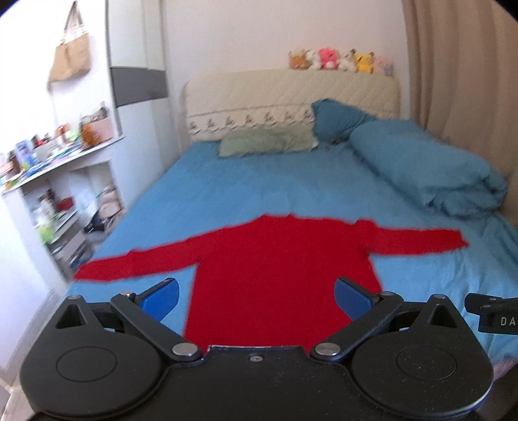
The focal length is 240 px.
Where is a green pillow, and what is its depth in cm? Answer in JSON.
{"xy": [295, 138], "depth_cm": 145.0}
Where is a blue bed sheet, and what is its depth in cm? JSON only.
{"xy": [206, 192], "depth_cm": 103.2}
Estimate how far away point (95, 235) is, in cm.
115.7
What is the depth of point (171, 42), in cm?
148.6
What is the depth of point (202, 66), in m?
1.605
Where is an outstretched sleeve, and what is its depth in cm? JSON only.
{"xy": [173, 256], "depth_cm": 65.0}
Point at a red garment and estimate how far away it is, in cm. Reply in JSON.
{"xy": [267, 275], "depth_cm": 56.5}
